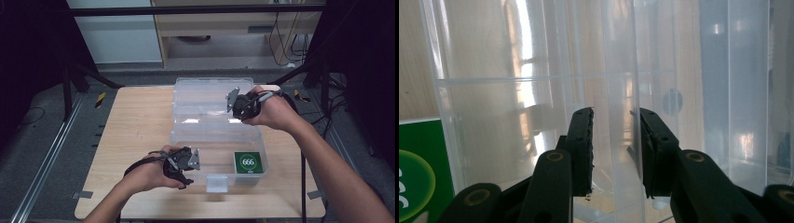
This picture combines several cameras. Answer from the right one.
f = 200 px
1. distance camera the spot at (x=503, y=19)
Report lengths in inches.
Approximately 9.0 inches
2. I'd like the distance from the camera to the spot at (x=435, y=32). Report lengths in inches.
Approximately 7.9 inches
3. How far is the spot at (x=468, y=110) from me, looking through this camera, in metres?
Approximately 0.224 metres
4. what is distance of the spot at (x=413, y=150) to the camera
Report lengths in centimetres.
Approximately 14.0 centimetres
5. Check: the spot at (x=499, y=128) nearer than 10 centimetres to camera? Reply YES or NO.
NO
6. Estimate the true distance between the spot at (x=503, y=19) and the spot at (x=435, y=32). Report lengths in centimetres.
Approximately 6.8 centimetres
